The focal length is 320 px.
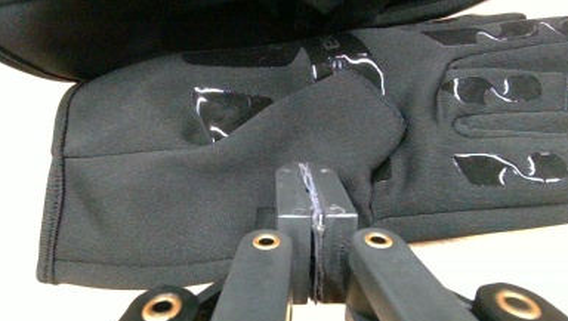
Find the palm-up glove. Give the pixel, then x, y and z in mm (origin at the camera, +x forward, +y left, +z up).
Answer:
(207, 172), at (123, 29, -5)

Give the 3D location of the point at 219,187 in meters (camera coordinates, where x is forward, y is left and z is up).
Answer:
(0.121, 0.024, -0.010)

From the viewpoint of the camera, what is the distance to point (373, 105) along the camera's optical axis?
14.5cm

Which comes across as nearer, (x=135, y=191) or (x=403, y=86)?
(x=135, y=191)

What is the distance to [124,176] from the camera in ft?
0.397

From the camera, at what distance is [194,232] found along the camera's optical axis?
0.113m

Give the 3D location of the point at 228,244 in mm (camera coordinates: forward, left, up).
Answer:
(113, 20, -30)

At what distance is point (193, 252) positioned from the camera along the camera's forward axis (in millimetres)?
109

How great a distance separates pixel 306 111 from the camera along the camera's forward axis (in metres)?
0.140

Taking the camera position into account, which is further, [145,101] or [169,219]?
[145,101]

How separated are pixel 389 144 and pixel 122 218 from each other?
10.8cm

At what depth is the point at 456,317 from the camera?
0.157 ft

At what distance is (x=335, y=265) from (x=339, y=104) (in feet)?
0.283

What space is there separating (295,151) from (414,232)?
5.4 cm

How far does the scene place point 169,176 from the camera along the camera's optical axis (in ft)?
0.396

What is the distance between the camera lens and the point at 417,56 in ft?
0.537

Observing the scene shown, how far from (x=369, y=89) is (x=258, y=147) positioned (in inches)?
2.40
